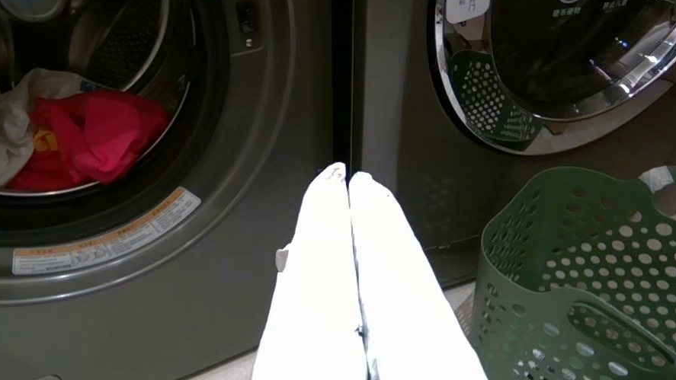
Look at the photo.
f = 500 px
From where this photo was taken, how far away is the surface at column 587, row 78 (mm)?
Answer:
about 736 mm
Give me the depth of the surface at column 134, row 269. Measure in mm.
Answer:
about 618 mm
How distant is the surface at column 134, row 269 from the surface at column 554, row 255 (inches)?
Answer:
about 25.6 in
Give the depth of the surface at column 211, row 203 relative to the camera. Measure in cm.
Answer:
about 63.6 cm
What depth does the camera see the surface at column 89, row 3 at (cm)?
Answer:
about 90.6 cm
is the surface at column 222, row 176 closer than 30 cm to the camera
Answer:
no
